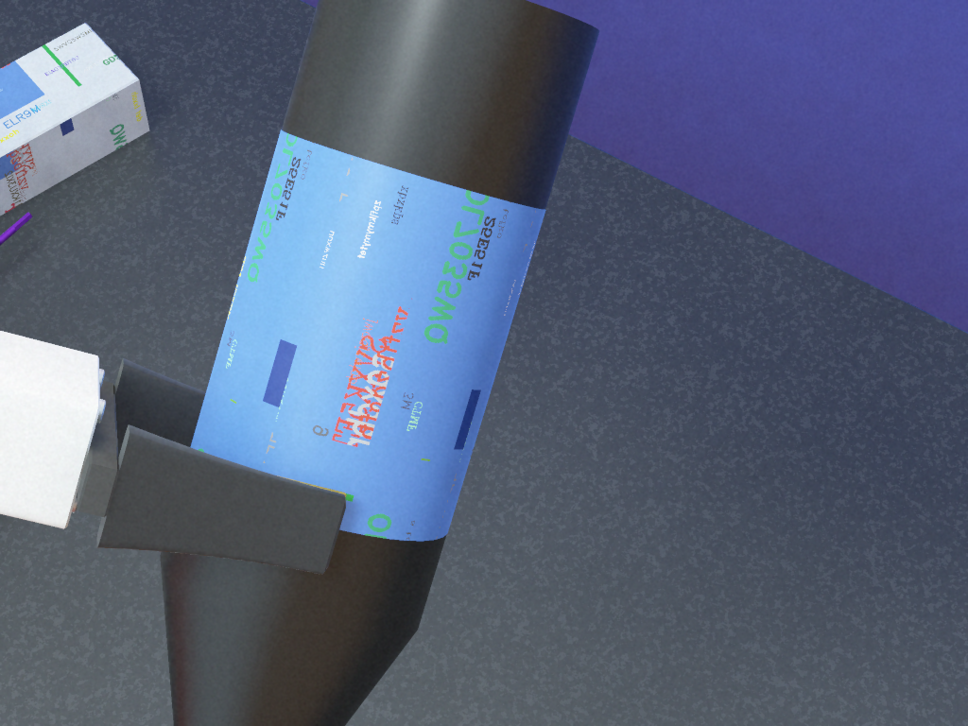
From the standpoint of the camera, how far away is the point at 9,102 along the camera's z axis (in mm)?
836

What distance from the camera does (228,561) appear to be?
1.302ft

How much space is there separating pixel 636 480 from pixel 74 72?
0.311m

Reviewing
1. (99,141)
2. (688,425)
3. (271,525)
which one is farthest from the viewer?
(99,141)

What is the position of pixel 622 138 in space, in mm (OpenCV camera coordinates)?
(79, -128, 1077)

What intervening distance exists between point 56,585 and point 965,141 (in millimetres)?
483

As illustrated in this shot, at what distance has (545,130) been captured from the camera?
0.395 m

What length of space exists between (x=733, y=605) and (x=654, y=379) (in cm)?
10.9

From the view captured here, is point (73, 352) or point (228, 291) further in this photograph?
point (228, 291)

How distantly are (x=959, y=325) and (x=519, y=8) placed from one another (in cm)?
69.6

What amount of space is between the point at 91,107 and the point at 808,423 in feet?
1.122

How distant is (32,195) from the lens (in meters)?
0.851

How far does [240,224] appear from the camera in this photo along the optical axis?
2.779ft

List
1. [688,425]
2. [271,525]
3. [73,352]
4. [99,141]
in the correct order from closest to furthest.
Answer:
[271,525] < [73,352] < [688,425] < [99,141]

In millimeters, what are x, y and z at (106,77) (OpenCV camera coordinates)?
(-168, -127, 844)

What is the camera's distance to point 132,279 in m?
0.830

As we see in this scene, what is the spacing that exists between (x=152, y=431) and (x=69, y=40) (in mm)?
457

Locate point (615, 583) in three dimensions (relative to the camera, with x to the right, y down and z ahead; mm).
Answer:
(52, 88, 752)

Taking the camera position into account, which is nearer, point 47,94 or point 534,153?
point 534,153

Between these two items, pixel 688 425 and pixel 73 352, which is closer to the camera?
pixel 73 352

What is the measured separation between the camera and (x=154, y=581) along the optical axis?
2.460 ft

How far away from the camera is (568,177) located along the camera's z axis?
864mm

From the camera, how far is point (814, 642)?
0.740 m
